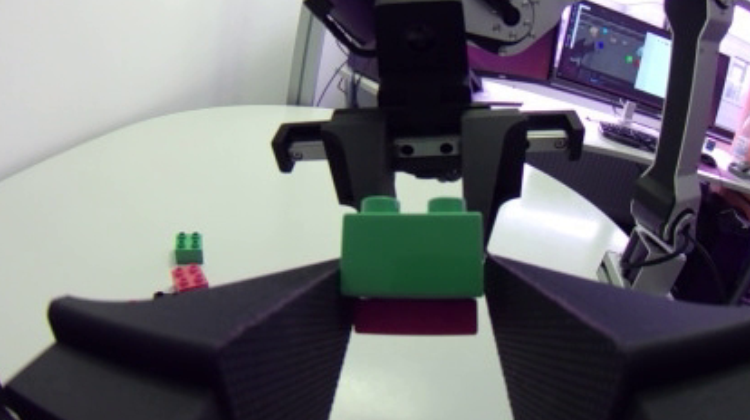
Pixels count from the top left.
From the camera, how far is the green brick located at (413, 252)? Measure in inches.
3.5

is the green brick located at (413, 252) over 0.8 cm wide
Yes

